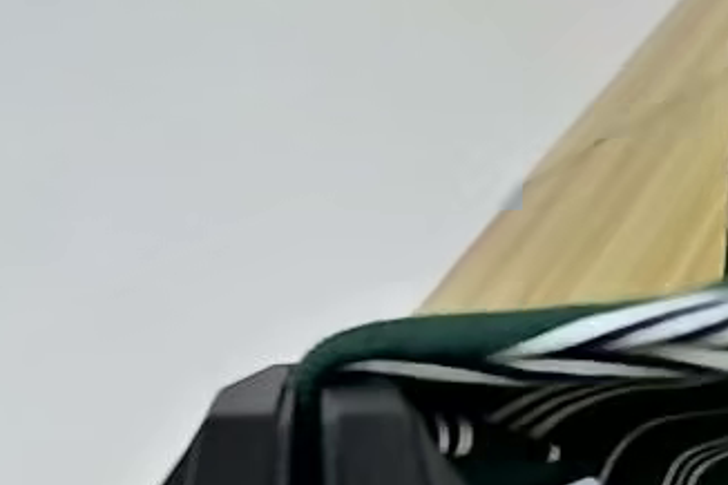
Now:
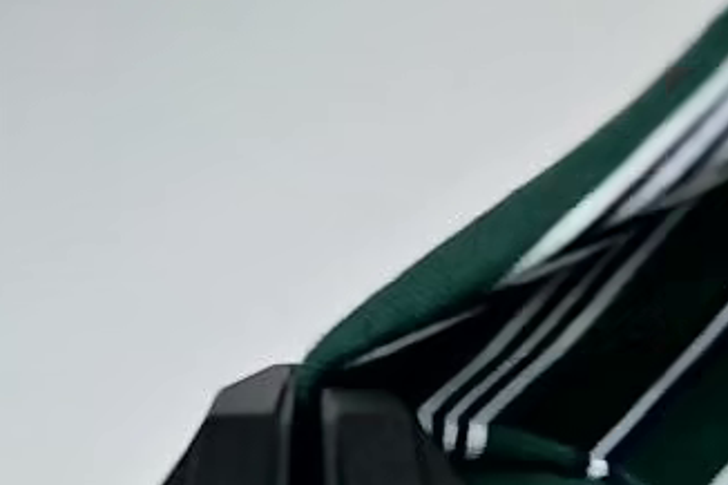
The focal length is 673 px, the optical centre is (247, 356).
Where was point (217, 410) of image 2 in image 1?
on the gripper
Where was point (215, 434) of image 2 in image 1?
on the gripper
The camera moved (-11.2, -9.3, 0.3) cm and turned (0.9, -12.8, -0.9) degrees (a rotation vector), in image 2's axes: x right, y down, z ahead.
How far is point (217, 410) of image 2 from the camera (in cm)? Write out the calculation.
In image 1: it moves with the camera, so can't triangulate
Estimated depth ≈ 7.8 cm
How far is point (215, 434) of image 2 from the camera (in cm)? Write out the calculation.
In image 1: it moves with the camera, so can't triangulate
Estimated depth ≈ 7.4 cm
